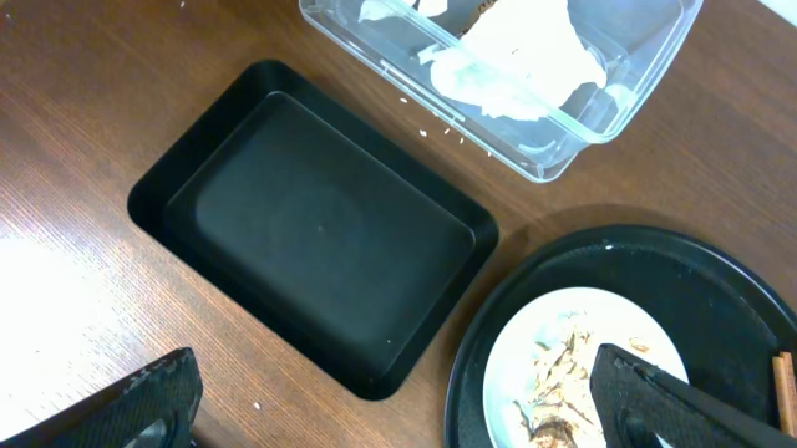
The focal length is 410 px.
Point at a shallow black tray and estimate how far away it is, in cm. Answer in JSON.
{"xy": [339, 240], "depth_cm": 37.4}
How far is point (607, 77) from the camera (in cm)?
42.8
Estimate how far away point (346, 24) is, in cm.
41.2
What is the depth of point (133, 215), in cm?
33.4
